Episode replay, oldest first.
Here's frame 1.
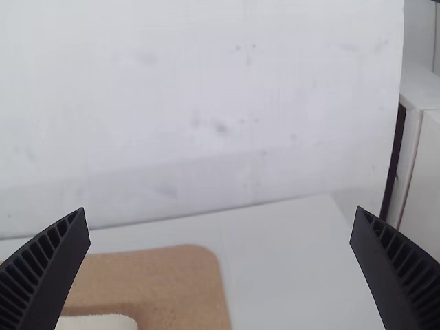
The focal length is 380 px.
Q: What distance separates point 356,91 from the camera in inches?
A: About 29.7 inches
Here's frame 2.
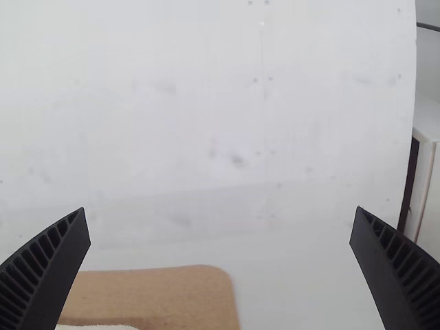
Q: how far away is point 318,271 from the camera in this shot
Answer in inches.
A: About 17.2 inches
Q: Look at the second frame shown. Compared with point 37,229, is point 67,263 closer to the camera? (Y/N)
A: Y
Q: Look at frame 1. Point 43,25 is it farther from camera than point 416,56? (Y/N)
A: N
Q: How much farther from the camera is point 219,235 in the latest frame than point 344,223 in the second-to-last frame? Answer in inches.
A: 13.9 inches
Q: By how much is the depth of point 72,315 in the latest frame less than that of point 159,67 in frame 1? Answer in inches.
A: 11.4 inches
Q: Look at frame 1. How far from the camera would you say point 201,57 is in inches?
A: About 26.4 inches
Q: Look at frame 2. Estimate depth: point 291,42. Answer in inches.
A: About 26.5 inches
